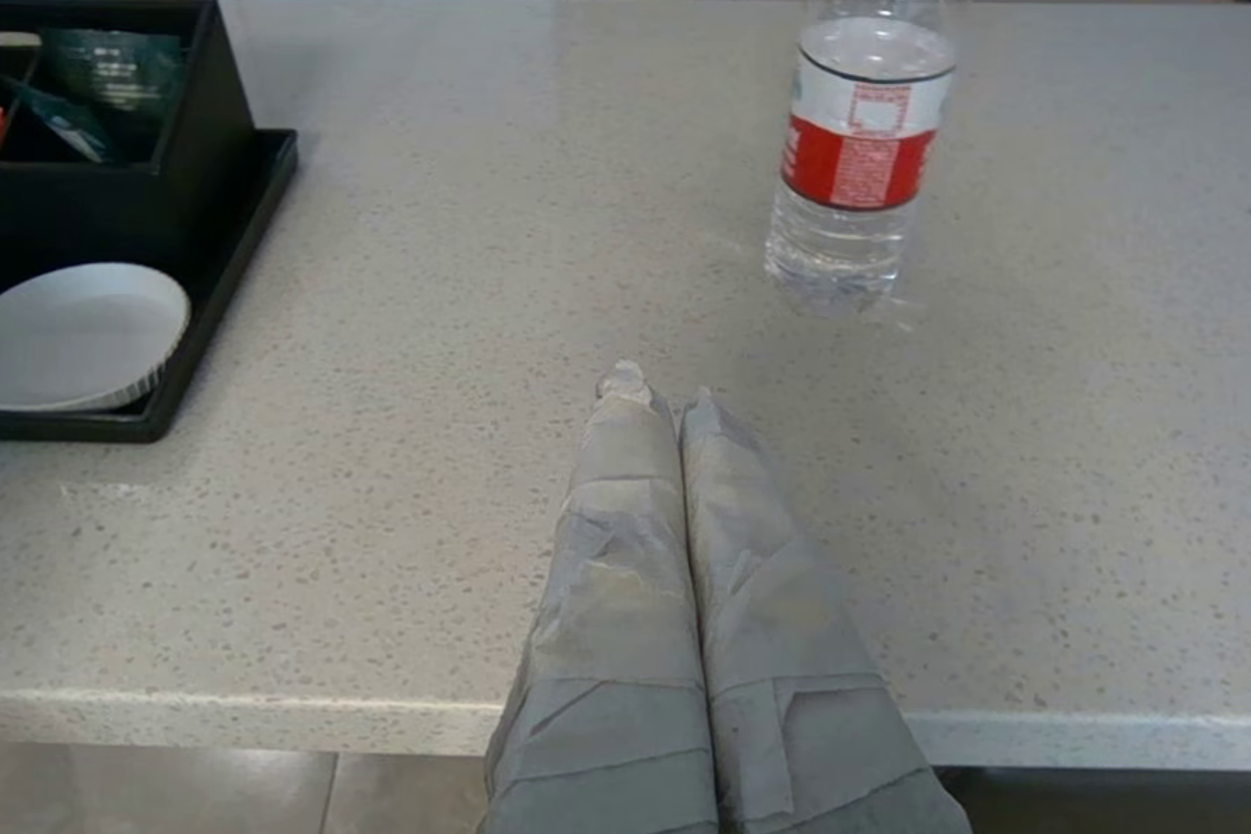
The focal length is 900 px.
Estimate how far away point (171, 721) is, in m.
0.32
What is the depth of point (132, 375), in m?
0.40
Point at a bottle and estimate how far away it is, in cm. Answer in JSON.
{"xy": [876, 38], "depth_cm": 36.0}
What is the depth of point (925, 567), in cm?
34.8
